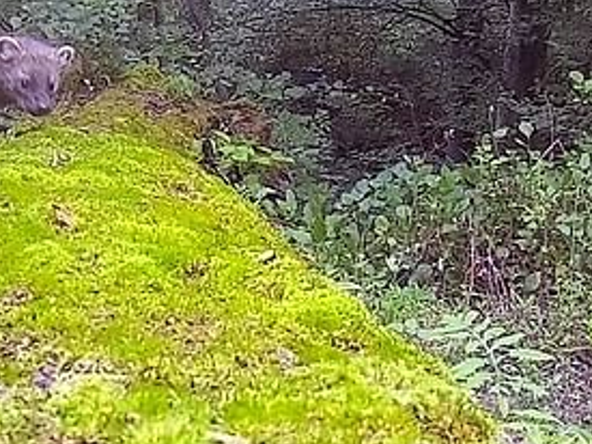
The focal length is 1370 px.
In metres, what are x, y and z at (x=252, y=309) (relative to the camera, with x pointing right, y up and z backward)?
(-0.05, -0.10, -1.65)

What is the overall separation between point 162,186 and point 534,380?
109cm

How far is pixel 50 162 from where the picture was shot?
2584 millimetres

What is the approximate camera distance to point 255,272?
1853 mm

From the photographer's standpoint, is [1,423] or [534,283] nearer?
[1,423]

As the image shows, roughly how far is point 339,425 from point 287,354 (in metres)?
0.21

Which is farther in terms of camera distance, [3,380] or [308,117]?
[308,117]

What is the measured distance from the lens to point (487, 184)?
4148 millimetres

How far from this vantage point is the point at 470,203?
402 cm

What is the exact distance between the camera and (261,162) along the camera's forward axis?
3836 mm

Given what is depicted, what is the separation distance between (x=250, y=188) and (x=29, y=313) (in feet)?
7.34

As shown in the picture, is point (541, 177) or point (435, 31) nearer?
point (541, 177)

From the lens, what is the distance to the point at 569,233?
12.8ft

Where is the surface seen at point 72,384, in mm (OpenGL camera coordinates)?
(-221, -162, -1347)

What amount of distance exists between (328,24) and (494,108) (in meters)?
0.71

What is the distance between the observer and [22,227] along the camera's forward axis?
1.97 meters

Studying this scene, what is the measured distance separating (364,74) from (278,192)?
1389mm

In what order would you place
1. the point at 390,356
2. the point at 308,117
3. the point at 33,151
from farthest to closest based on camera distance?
the point at 308,117, the point at 33,151, the point at 390,356

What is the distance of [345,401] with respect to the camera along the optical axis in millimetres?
1360

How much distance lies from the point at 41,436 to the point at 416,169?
343 centimetres

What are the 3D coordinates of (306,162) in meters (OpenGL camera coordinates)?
(0.03, 0.19, -4.39)

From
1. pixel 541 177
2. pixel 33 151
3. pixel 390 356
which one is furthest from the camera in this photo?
pixel 541 177

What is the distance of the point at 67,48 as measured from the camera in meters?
3.67
